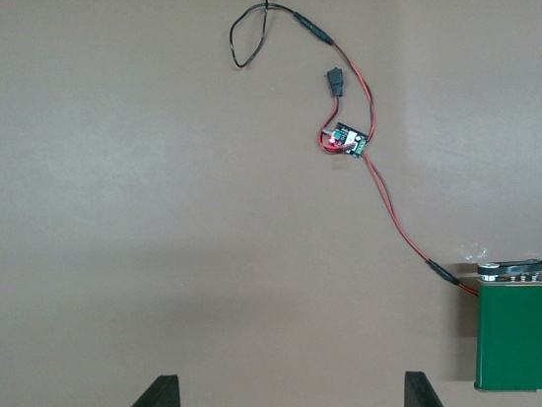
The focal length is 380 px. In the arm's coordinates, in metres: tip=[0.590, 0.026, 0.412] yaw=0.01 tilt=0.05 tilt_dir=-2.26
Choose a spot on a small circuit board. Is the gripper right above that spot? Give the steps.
Small circuit board: at (345, 135)
Where the gripper would land: (321, 243)
Gap right in the image ≈ 0.037 m
Gap up in the image ≈ 0.159 m
Image right, in the arm's axes = (cos(yaw), sin(yaw)) = (cos(0.01), sin(0.01)) = (1.000, 0.010)
Image up, in the arm's axes = (-sin(yaw), cos(yaw)) = (-0.010, 1.000)
Move = gap right × image right + gap up × image up = 0.037 × (1.000, 0.010) + 0.159 × (-0.010, 1.000) = (0.035, 0.159) m
New position = tip + move = (0.590, 0.026) + (0.035, 0.159) = (0.625, 0.185) m
Distance to move = √(0.035² + 0.159²) = 0.163 m
Lined up (within 0.02 m)? 0.163 ≥ 0.02, so no
